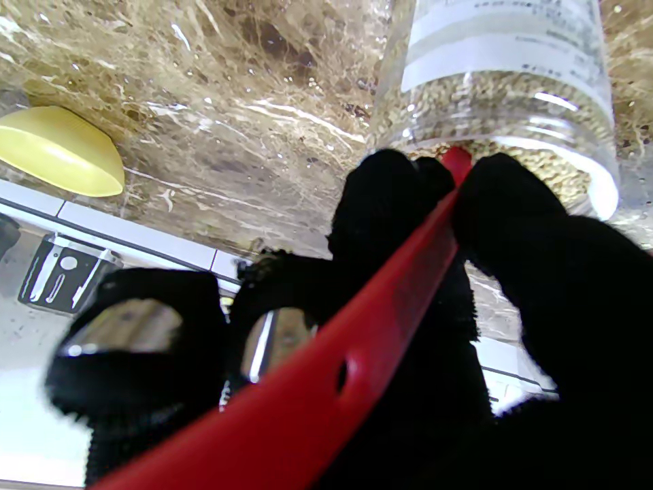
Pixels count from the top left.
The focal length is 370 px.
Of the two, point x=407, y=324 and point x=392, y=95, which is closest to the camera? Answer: point x=407, y=324
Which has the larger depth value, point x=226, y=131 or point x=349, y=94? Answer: point x=226, y=131
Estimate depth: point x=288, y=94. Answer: 22.5 cm
